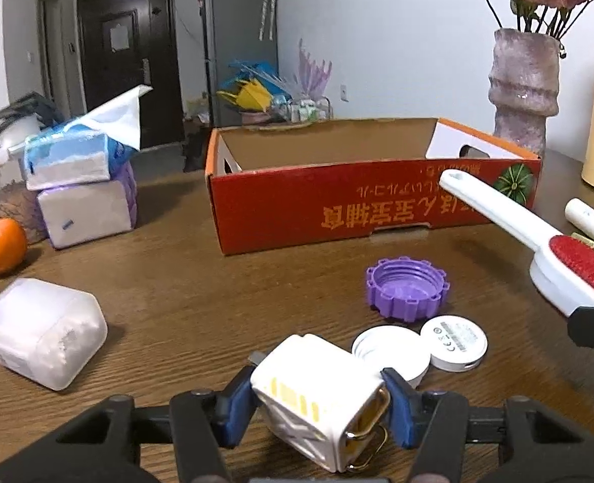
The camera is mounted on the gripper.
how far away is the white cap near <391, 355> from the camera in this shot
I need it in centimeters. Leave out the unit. 18.4
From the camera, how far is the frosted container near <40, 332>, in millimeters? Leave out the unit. 185
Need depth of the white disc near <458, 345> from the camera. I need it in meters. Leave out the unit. 0.194
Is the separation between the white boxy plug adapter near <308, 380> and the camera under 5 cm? no
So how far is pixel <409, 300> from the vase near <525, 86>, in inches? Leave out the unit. 21.0
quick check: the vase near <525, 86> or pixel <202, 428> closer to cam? pixel <202, 428>
